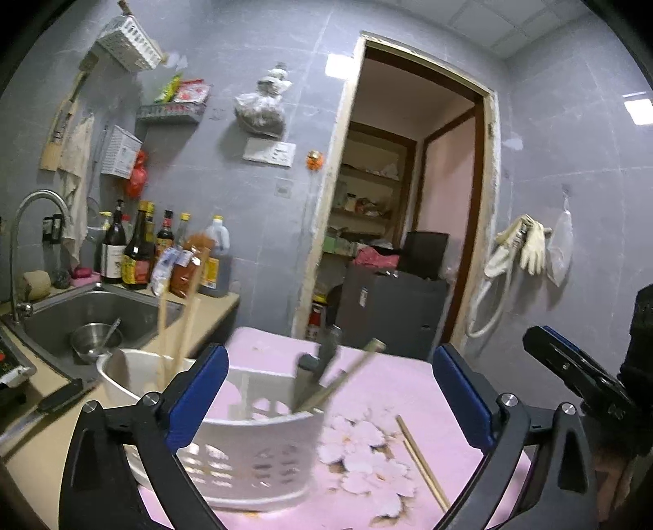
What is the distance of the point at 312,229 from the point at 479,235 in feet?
2.440

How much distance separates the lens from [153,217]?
2.453 feet

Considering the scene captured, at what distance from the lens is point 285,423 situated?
141 mm

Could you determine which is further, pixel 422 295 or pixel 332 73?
pixel 422 295

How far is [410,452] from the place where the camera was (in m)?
0.260

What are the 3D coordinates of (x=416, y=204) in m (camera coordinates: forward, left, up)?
(2.008, -0.766, 0.608)

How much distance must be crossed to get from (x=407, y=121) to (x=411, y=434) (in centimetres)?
244.9

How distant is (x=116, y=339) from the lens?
0.482 meters

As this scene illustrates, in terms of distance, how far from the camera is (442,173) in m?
1.629

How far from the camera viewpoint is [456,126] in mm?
1420

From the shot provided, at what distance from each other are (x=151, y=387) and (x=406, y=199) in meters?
2.245

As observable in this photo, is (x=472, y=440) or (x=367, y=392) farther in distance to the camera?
(x=367, y=392)

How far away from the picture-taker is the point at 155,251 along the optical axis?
0.700m

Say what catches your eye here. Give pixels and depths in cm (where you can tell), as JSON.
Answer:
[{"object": "black-handled knife", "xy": [53, 404]}, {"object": "faucet", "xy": [14, 255]}, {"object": "steel sink", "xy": [49, 322]}, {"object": "white slotted utensil basket", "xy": [245, 453], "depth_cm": 13.3}, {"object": "loose chopstick", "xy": [420, 461], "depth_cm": 24.1}, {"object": "bowl", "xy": [96, 336]}]

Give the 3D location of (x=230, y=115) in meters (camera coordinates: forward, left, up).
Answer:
(0.733, 0.356, 0.583)

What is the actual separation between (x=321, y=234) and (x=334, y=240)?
120.6 centimetres

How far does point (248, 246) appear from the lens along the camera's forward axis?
82.1 cm

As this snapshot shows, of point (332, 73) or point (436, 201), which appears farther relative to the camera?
point (436, 201)
